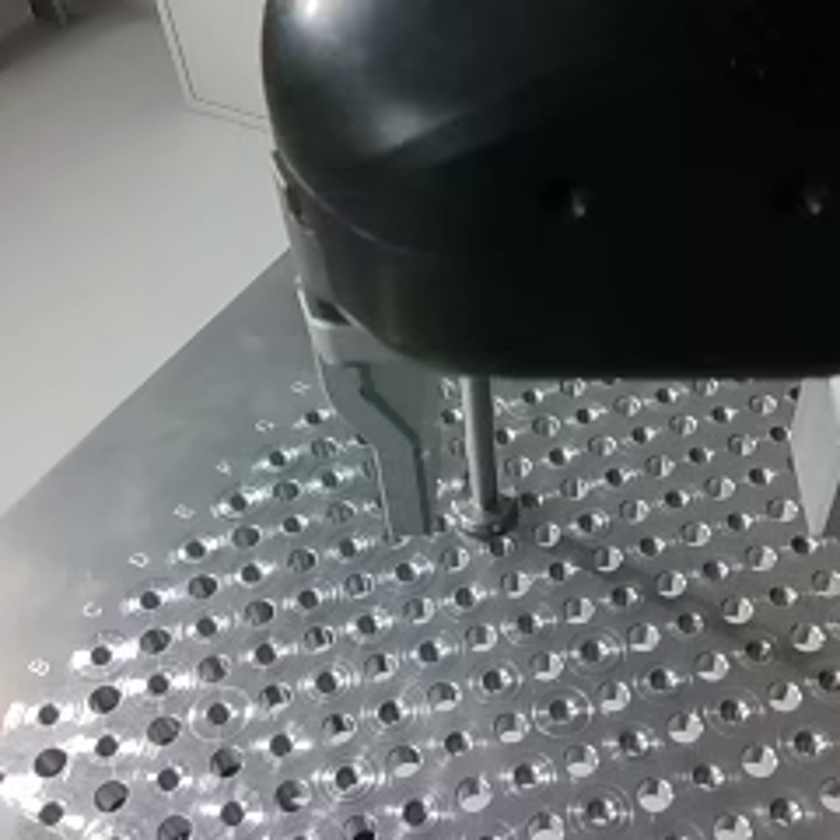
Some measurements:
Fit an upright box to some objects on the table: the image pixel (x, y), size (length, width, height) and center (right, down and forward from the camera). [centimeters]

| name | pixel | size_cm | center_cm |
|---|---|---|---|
| metal post | [491, 512] | [1.4, 0.8, 5.8] | [1.9, 1.2, 29.9] |

